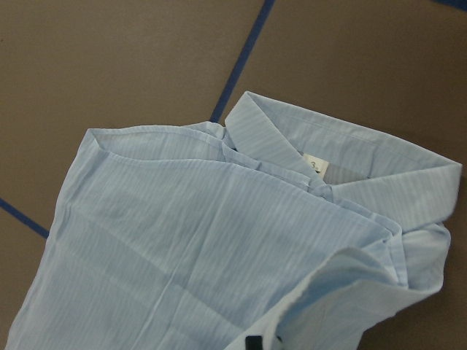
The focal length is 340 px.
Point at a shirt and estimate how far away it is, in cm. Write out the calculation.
Location: (200, 236)
Endpoints: (54, 220), (442, 220)
Span in pixels = 442 - 54 = 388 px
True span ~ 40.5 cm
Distance = focal length * true span / span in pixels = 340 * 40.5 / 388 = 35.5 cm
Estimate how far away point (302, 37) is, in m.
0.332
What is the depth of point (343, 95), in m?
0.318
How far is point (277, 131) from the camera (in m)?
0.330
